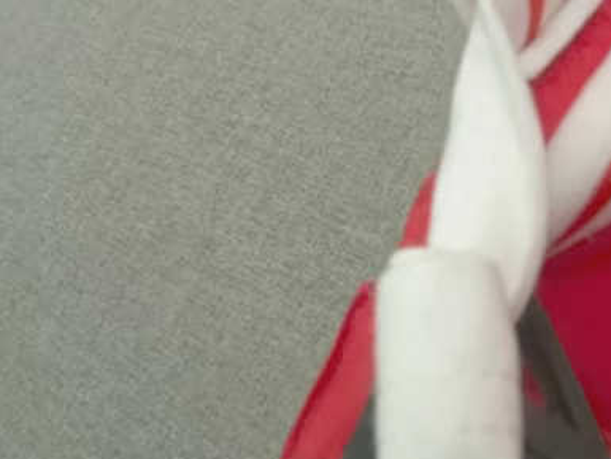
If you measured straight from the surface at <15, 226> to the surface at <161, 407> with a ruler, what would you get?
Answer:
approx. 12.0 centimetres
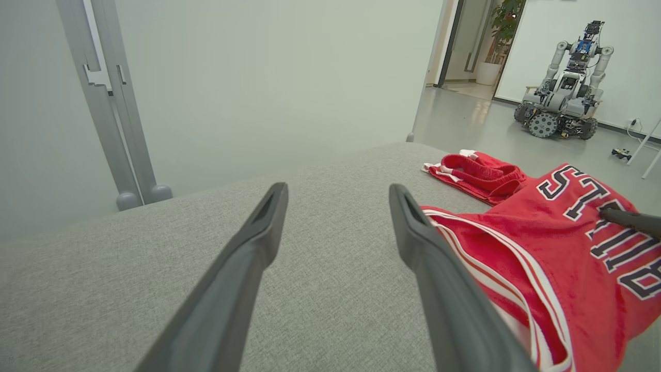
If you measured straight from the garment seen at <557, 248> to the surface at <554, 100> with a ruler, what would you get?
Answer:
approx. 361.8 centimetres
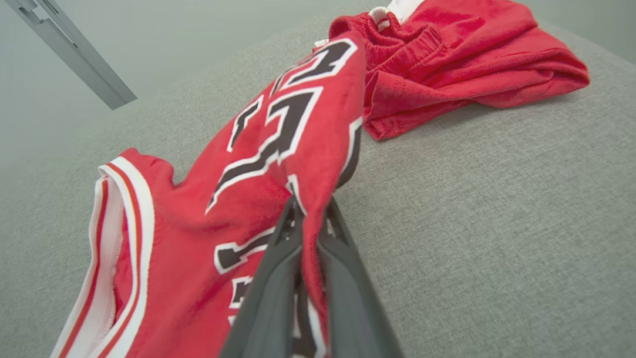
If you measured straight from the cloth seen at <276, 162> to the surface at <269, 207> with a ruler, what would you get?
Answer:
approx. 2.0 centimetres
